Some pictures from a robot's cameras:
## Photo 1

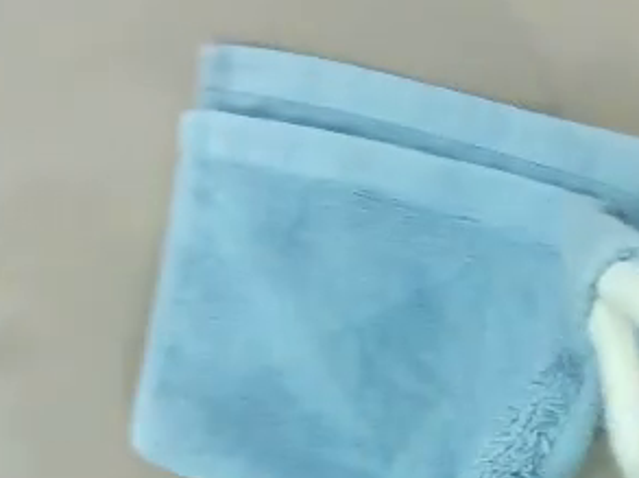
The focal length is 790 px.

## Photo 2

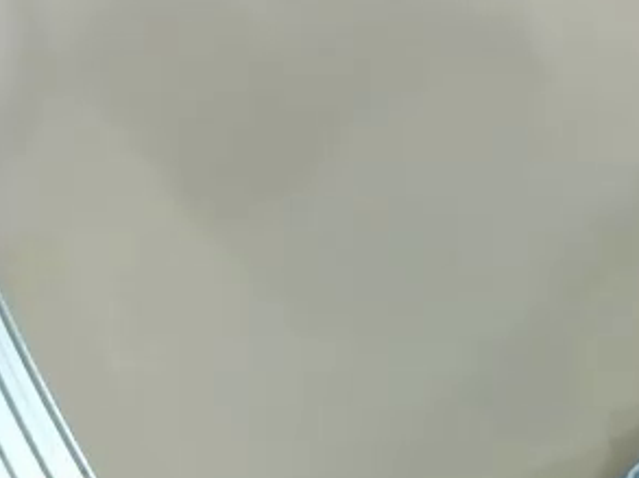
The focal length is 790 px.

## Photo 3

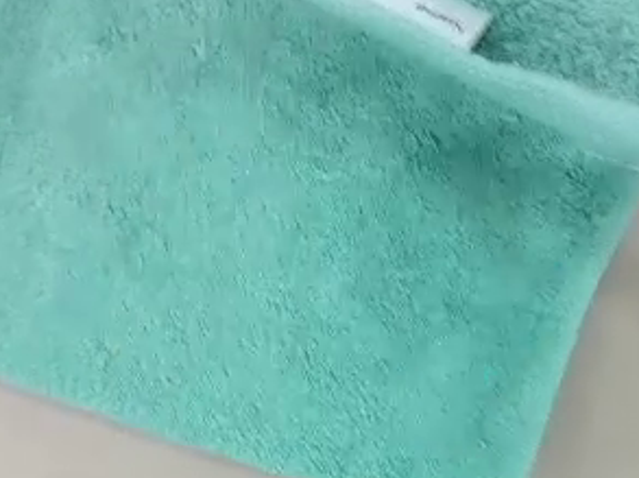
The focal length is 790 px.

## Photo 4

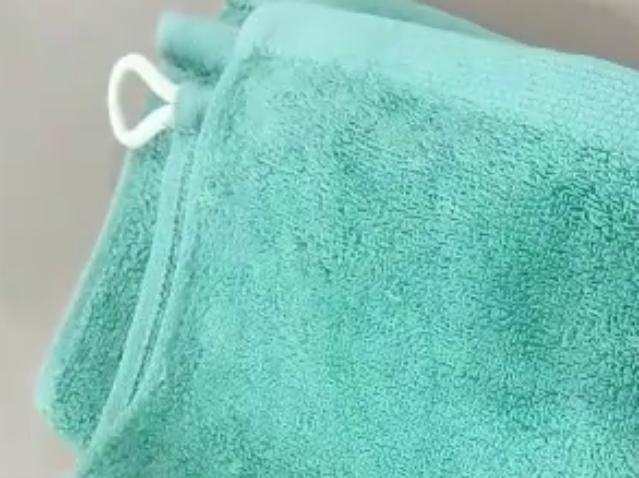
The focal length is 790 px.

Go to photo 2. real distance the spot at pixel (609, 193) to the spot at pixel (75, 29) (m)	0.395
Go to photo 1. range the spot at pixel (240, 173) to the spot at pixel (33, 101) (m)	0.109
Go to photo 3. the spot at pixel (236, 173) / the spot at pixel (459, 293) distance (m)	0.067
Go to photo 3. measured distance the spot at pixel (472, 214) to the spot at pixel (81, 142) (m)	0.110
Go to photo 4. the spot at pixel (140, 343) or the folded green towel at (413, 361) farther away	spot at pixel (140, 343)
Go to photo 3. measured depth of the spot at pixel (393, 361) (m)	0.215
